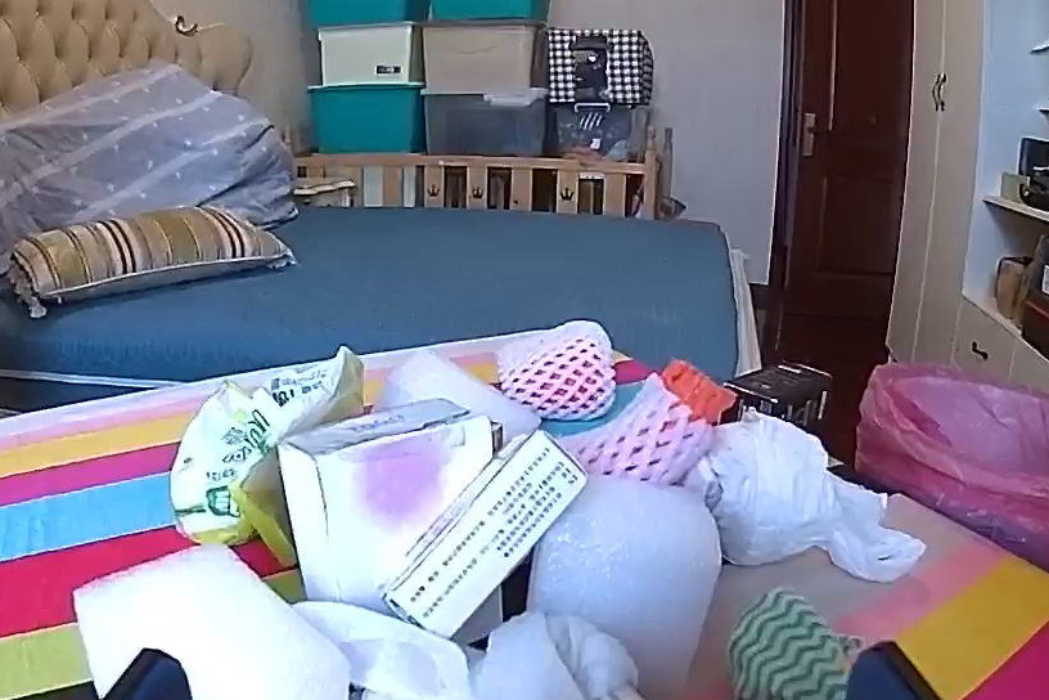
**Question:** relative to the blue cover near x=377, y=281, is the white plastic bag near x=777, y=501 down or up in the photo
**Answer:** down

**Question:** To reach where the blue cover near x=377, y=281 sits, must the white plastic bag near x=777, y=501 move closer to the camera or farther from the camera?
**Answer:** farther

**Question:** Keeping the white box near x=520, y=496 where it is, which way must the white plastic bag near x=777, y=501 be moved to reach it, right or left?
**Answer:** left

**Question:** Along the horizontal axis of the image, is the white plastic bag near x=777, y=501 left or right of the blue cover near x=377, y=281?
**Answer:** right

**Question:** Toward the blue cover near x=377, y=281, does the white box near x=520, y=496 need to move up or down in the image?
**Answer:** up

